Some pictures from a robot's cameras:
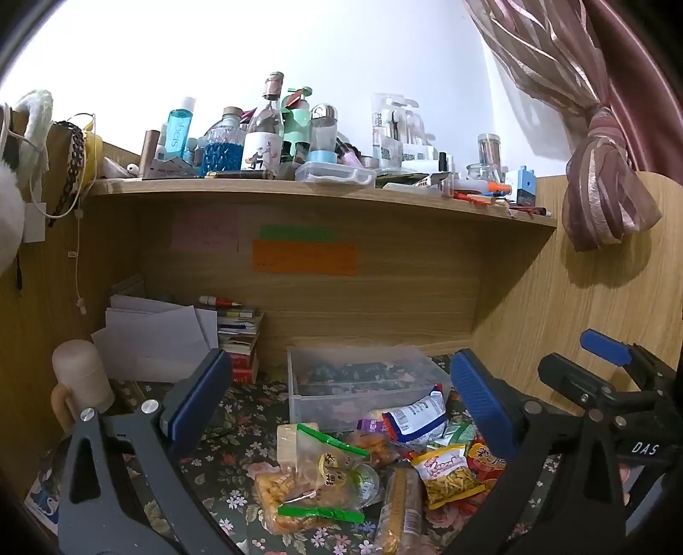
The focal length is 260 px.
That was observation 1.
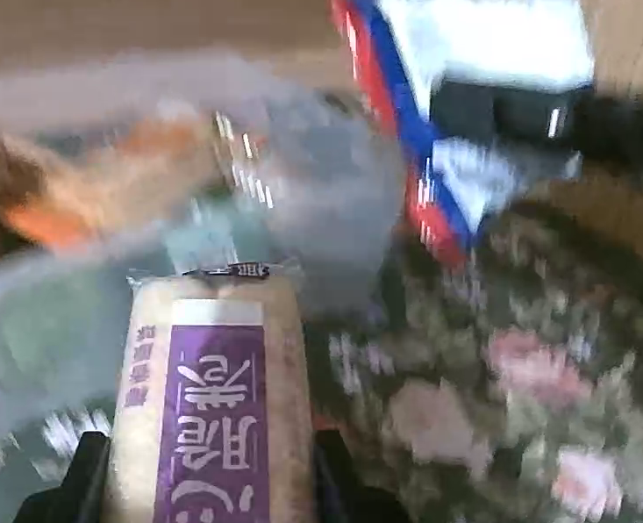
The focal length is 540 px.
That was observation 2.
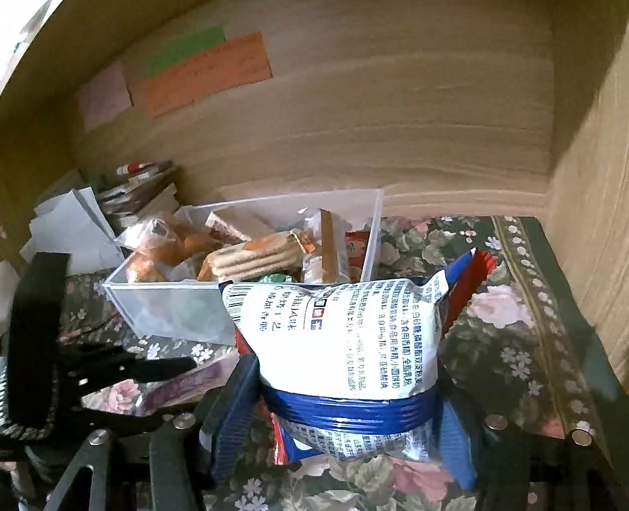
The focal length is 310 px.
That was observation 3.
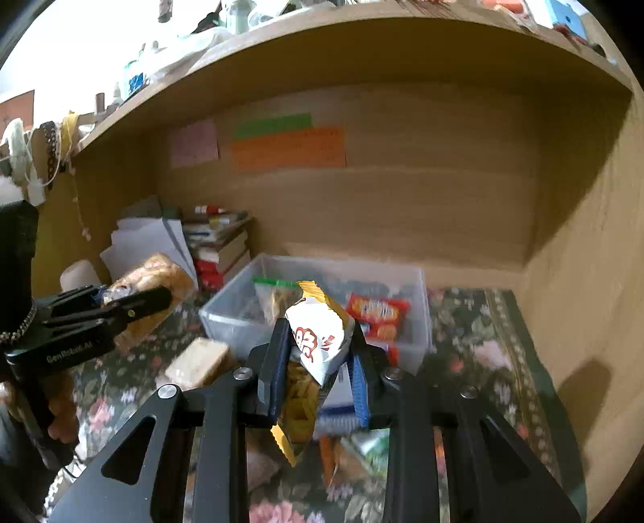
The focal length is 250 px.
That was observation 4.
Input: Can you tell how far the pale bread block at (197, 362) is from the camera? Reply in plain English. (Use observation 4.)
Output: Depth: 247 mm.
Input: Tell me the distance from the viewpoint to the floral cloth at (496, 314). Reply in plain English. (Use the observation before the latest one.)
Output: 217 mm, roughly.
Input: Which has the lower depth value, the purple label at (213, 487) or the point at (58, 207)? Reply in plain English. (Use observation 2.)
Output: That's the purple label at (213, 487).
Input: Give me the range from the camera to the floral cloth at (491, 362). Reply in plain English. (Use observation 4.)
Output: Close to 235 mm.
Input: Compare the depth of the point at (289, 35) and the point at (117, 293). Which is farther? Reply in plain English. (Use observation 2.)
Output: The point at (289, 35) is further away.
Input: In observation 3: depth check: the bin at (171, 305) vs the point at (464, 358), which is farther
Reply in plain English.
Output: Looks like the bin at (171, 305).
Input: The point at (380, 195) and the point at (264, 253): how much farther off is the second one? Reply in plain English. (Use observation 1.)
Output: 197 mm, approximately.
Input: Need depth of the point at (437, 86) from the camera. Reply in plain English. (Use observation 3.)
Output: That's 268 mm.
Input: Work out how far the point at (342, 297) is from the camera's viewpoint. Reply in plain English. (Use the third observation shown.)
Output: I'd say 91 mm.
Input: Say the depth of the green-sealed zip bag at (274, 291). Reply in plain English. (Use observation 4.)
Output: It's roughly 327 mm from the lens.
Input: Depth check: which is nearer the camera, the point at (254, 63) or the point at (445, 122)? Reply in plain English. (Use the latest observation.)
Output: The point at (254, 63) sits closer.
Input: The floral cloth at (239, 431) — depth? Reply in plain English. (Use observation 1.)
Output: Roughly 307 mm.
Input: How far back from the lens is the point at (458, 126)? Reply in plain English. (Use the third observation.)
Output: It's about 286 mm away.
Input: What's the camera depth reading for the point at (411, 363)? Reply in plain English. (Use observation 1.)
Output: The depth is 499 mm.
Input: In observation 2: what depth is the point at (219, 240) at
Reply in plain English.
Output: Around 167 mm.
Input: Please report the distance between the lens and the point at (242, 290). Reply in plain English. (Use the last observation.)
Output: It's about 343 mm away.
